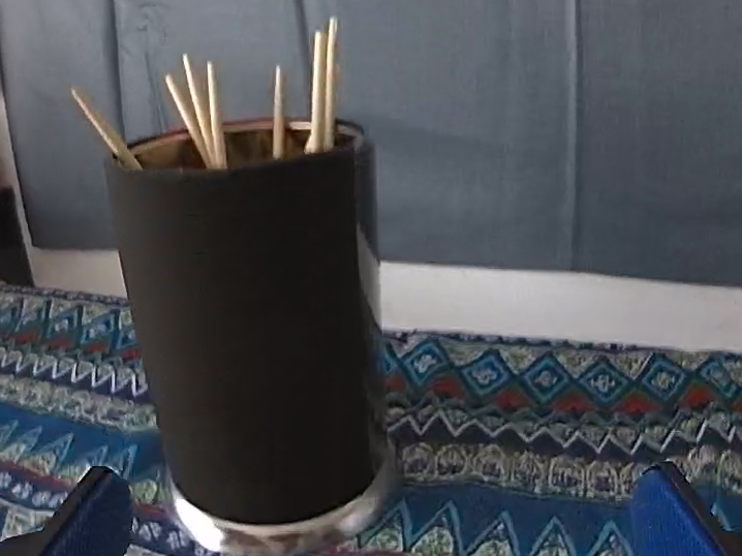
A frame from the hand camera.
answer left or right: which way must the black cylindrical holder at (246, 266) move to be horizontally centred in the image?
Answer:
Right
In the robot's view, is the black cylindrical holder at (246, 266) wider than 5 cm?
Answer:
Yes
